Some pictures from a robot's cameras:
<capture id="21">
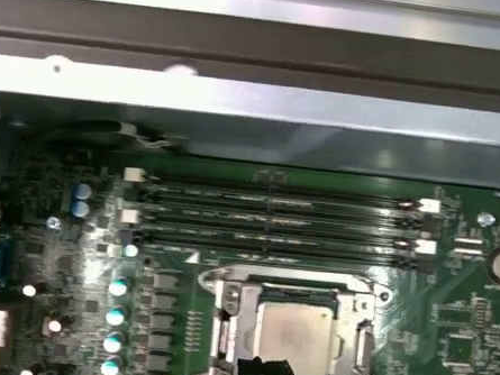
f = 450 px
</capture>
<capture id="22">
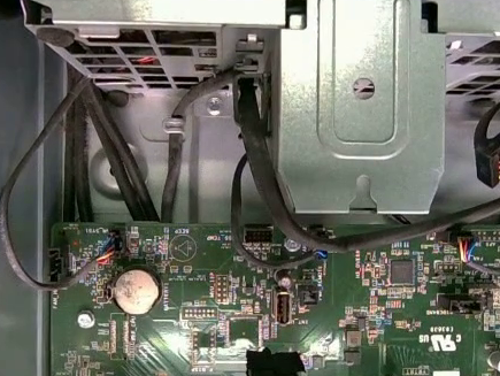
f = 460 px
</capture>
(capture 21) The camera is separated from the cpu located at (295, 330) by 22.4 cm.
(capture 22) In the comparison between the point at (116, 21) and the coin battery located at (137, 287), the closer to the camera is the point at (116, 21).
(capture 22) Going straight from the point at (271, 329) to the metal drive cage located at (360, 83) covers 12.6 cm.
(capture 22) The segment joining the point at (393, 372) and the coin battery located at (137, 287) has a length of 12.6 cm.
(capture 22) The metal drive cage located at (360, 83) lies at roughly 13.0 cm from the camera.
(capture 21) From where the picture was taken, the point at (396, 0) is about 26.7 cm away.
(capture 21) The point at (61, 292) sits 22.3 cm from the camera.
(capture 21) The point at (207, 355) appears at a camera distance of 22.7 cm.
